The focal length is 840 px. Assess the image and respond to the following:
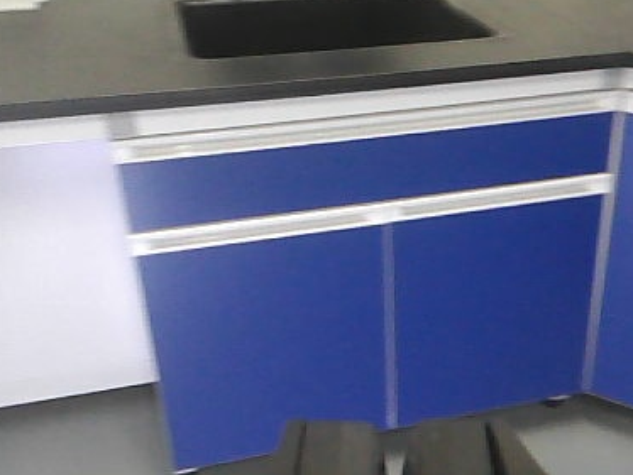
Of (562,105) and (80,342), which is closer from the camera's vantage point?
(562,105)

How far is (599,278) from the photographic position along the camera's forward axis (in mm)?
1458

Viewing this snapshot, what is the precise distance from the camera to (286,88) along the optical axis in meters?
1.194

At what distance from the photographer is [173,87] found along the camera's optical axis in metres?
1.175

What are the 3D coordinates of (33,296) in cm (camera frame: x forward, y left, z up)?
(164.5, 53.4, -11.4)

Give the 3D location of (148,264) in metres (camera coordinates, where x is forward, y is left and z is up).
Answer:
(1.287, 0.252, -0.042)

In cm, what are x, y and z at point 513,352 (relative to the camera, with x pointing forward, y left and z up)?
(149.5, -36.0, -21.1)

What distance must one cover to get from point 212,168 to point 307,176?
0.464ft

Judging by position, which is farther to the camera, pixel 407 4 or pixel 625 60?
pixel 407 4

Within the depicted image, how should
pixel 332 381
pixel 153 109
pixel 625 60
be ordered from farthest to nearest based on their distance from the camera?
pixel 332 381 → pixel 625 60 → pixel 153 109

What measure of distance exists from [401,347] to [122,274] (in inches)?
22.73

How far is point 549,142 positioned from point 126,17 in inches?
30.48

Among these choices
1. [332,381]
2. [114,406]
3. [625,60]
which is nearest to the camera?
[625,60]

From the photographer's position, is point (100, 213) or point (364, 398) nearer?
point (364, 398)

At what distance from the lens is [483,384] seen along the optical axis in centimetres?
151.2

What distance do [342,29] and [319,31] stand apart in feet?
0.159

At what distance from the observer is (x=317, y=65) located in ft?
4.136

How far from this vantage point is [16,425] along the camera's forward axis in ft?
5.627

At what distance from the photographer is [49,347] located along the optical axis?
1701 millimetres

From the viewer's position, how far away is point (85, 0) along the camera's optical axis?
1.657 meters

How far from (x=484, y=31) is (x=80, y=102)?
2.247 feet

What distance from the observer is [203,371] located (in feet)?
4.552

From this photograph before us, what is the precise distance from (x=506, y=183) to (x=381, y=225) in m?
0.218
